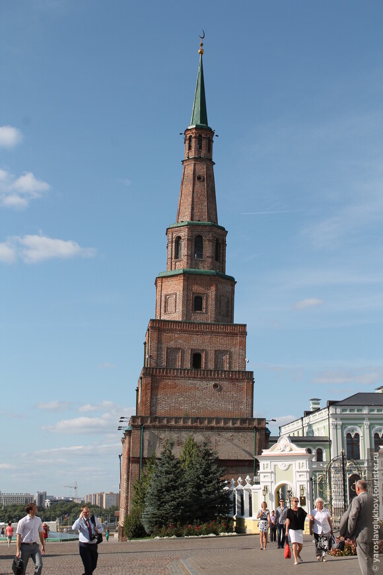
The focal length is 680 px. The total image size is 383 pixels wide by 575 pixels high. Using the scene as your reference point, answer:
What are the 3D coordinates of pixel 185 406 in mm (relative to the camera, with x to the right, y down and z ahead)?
(-356, 7570, 43500)

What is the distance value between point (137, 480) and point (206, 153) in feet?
77.4

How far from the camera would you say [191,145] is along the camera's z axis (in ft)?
164

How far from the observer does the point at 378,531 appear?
1061 centimetres

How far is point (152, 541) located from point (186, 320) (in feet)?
61.8

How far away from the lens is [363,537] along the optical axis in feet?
33.2

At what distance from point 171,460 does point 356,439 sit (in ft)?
65.1

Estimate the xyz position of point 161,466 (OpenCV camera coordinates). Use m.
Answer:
(-1.50, 8.96, 34.25)

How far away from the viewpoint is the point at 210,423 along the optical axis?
4247 centimetres

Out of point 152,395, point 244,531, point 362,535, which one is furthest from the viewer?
point 152,395

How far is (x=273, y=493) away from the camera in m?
31.8

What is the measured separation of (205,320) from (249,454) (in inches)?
364

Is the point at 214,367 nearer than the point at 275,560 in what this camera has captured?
No

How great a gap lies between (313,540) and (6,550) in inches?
559

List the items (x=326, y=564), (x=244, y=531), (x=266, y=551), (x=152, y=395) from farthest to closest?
(x=152, y=395), (x=244, y=531), (x=266, y=551), (x=326, y=564)

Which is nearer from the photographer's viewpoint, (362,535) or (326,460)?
(362,535)

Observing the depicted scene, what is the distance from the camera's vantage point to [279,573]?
13938 mm

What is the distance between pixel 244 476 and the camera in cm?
4181

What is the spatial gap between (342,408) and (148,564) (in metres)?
33.7

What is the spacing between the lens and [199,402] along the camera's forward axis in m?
43.7

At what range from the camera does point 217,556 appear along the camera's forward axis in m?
18.4

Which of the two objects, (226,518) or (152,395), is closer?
(226,518)

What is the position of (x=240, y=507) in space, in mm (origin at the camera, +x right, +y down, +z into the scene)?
(2445, 11059, 34500)
